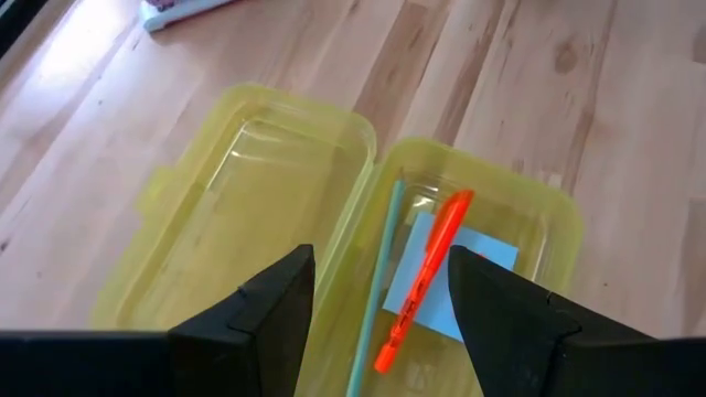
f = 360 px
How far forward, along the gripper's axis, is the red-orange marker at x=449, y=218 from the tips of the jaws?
14.5 centimetres

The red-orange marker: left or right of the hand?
right

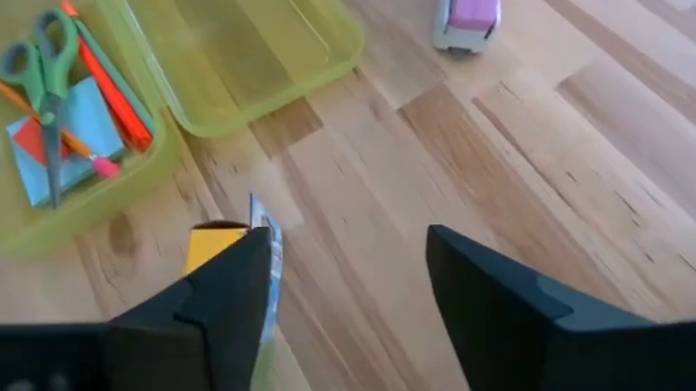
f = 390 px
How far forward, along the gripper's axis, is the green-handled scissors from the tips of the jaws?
21.2 centimetres

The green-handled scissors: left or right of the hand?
left

